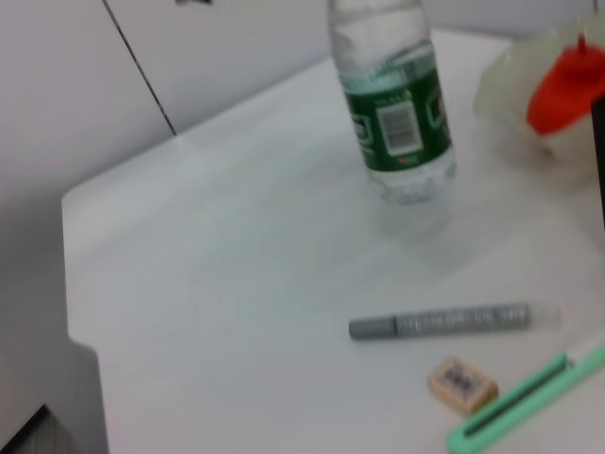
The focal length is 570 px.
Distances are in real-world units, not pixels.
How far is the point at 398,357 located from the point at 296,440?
80 millimetres

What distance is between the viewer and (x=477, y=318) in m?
0.35

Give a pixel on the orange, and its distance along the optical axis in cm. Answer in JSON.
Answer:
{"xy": [562, 85], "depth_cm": 45.9}

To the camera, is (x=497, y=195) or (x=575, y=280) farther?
(x=497, y=195)

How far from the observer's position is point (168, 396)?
1.333 ft

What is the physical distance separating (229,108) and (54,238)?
0.34 meters

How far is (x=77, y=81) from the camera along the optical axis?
82.1 cm

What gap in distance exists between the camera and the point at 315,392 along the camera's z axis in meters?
0.36

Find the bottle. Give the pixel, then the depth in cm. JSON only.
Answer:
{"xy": [392, 105], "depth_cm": 37.1}

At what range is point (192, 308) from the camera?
19.13 inches

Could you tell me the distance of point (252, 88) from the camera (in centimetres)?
92.2

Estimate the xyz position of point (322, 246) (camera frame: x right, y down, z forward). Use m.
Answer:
(0.012, 0.015, 0.495)

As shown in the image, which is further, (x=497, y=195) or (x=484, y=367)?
(x=497, y=195)

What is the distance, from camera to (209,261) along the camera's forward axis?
54.1 cm

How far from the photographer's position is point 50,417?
5.219 feet

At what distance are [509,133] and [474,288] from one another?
21.0cm

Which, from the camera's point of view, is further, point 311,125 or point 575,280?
point 311,125

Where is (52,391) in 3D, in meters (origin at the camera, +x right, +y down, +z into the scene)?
(-0.428, 0.271, 0.966)

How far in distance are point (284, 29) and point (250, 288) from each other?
1.814ft
